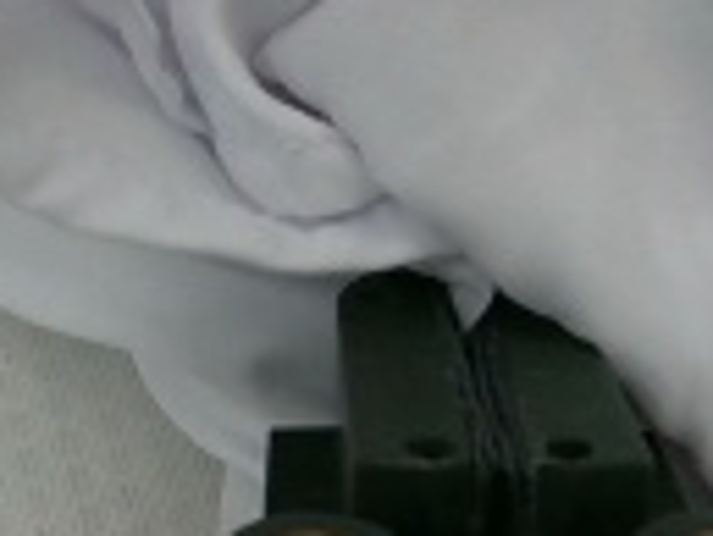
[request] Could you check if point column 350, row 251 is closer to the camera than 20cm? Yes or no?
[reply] yes
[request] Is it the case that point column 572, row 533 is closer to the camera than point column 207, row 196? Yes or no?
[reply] yes
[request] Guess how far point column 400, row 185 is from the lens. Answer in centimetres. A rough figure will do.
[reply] about 10cm
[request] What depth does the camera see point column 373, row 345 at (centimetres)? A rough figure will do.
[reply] about 9cm
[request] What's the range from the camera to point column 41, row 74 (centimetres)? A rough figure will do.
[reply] about 10cm
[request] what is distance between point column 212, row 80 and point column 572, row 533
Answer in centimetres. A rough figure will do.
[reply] about 5cm
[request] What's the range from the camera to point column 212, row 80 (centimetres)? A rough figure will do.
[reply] about 10cm
